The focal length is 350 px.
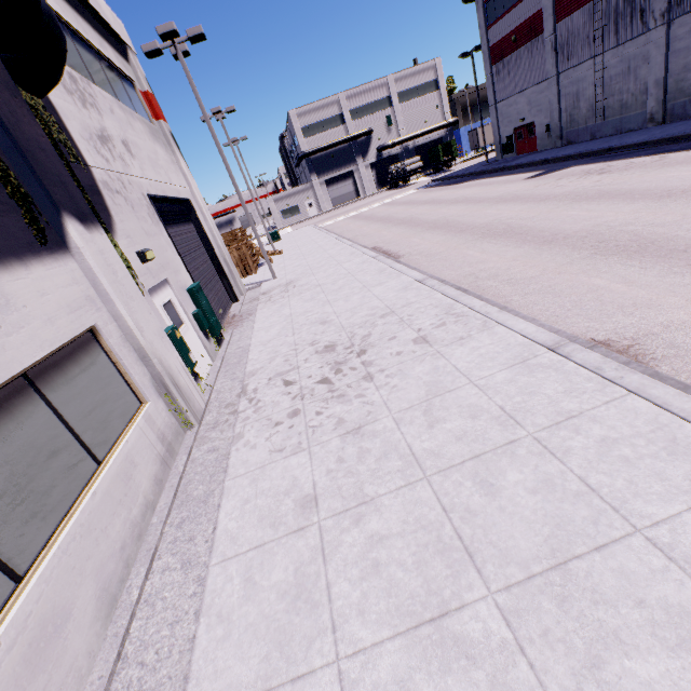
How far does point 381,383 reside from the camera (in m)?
5.70

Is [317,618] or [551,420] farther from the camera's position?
[551,420]

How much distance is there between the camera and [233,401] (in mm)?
7230

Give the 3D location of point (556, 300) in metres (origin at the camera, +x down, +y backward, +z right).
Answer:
(-0.88, -6.77, 4.14)

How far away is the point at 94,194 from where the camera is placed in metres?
6.60

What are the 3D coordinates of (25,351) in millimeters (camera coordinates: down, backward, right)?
(65, -3795, -3516)

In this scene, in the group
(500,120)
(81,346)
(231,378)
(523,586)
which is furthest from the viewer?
(500,120)

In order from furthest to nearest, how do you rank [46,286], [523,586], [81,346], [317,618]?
[81,346] → [46,286] → [317,618] → [523,586]

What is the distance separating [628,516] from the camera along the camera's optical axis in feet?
9.15

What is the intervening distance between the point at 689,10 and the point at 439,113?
43679mm

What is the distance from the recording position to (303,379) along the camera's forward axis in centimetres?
673

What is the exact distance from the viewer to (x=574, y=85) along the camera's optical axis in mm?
24984

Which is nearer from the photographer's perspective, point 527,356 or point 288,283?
point 527,356

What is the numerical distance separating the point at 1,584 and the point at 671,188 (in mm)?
16325

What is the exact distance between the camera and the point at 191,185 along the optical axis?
48.0 feet

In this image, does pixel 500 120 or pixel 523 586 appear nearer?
pixel 523 586

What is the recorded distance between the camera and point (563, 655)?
87.0 inches

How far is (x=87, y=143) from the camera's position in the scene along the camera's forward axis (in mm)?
7160

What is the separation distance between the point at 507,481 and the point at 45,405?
509 cm

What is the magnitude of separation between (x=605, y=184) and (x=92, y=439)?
17.9 m

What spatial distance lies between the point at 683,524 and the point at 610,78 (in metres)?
31.0

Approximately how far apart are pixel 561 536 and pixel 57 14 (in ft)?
45.8

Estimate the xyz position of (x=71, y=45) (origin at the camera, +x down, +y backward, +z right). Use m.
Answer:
(-7.46, -8.60, -6.81)
